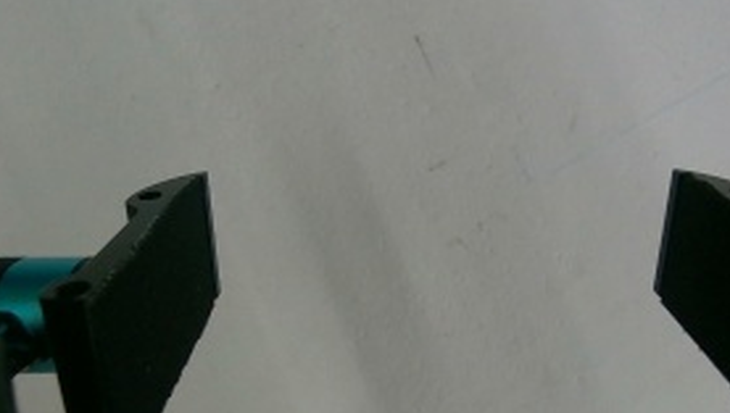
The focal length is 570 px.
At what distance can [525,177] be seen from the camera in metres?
0.20

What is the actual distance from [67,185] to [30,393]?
69 mm

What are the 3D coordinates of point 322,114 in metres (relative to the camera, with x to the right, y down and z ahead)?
(-0.014, -0.032, 0.196)

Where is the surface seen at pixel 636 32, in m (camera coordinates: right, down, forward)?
(0.100, -0.064, 0.204)

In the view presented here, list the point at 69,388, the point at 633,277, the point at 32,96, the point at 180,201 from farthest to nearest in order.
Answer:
1. the point at 633,277
2. the point at 32,96
3. the point at 180,201
4. the point at 69,388

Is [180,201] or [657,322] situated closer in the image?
[180,201]

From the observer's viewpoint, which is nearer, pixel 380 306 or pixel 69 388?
pixel 69 388

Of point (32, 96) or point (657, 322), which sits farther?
point (657, 322)

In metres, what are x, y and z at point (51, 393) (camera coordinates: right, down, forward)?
(-0.102, 0.061, 0.193)

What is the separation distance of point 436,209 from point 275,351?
73 millimetres

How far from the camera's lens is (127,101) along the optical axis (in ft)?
0.62

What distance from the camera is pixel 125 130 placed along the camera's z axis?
19.0cm

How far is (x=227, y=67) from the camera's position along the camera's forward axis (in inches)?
7.57

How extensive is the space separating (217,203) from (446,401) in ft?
0.34

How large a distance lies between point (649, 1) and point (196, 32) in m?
0.16

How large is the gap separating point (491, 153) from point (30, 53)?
159mm

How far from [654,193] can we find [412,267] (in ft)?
0.31

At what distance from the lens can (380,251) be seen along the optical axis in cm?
19.9

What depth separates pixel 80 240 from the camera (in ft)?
0.62

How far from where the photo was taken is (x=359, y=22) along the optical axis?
0.641ft

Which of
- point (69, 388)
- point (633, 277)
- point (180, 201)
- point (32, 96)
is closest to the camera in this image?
point (69, 388)

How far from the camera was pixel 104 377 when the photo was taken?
67 millimetres

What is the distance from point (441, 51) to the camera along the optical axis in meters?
0.20
